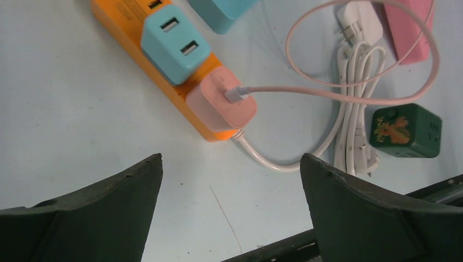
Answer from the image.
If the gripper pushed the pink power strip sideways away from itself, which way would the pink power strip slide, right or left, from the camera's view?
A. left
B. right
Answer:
B. right
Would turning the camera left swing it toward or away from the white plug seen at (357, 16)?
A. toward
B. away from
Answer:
B. away from
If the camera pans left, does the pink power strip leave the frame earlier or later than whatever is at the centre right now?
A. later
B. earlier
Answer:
B. earlier
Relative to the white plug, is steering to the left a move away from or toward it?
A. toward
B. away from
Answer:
B. away from
